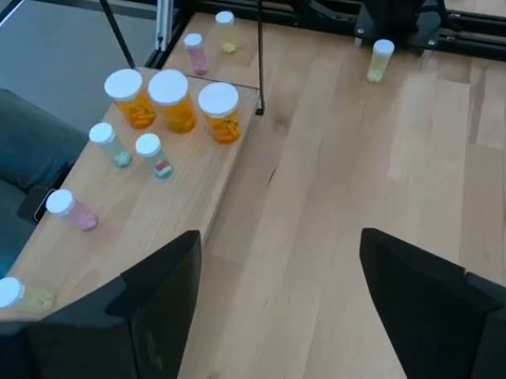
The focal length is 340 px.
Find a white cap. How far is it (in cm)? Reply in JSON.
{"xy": [218, 95], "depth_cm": 38.3}
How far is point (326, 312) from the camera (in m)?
0.377
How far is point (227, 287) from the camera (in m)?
0.397
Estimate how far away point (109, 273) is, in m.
0.369
